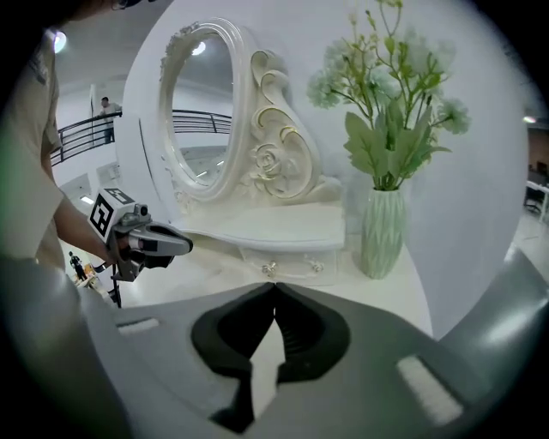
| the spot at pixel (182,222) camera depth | 18.8 in |
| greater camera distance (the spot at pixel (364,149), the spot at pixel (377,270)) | The spot at pixel (377,270) |
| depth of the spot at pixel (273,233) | 6.8 in |
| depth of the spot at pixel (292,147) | 8.6 in |
